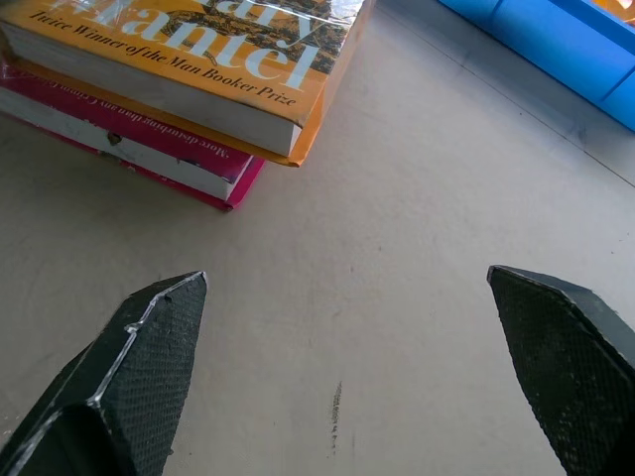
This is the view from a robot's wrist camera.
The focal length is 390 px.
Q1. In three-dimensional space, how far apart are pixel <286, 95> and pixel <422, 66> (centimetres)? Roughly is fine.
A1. 19 centimetres

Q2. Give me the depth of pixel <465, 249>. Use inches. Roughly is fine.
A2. 9 inches

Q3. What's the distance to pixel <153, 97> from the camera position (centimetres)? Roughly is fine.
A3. 16 centimetres

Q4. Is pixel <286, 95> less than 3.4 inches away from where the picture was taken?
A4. No

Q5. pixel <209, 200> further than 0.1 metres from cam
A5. Yes

